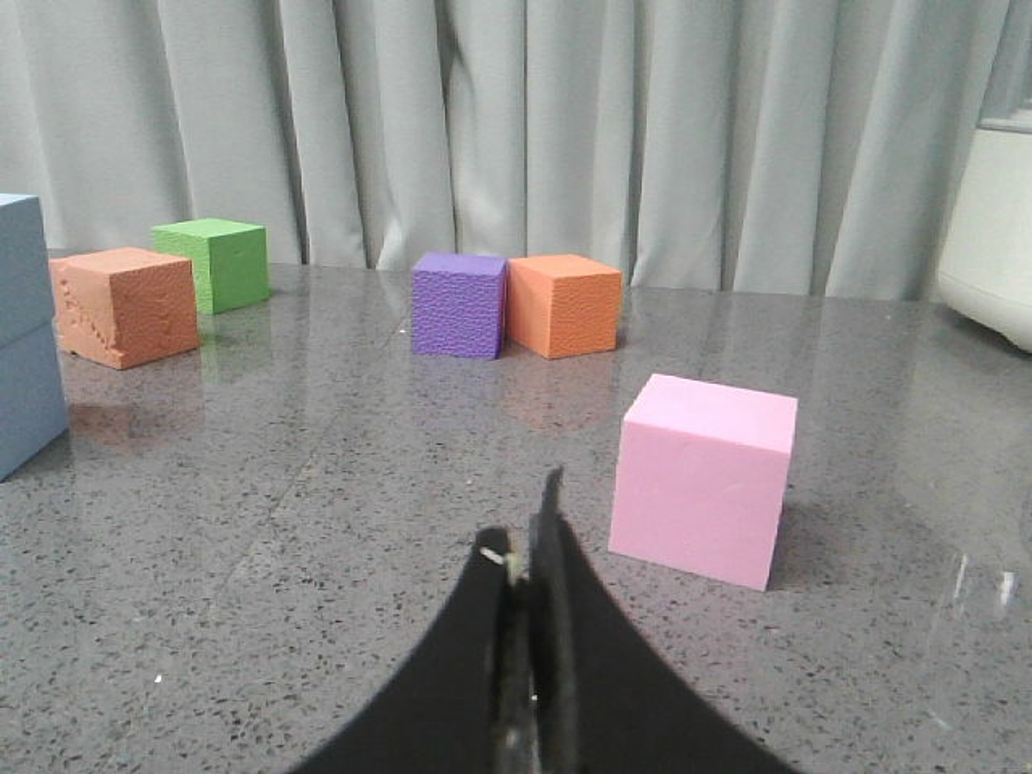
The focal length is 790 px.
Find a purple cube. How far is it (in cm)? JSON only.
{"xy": [457, 289], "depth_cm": 53.3}
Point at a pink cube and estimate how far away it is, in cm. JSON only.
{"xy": [703, 447], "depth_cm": 29.6}
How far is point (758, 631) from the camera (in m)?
0.283
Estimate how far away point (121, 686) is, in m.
0.244
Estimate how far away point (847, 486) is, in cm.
39.3
